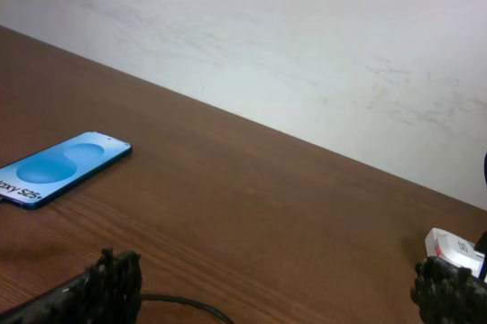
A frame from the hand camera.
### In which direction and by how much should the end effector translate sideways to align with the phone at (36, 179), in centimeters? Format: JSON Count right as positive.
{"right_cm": -27.5}

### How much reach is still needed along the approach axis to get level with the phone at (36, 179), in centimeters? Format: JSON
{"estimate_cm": 21.0}

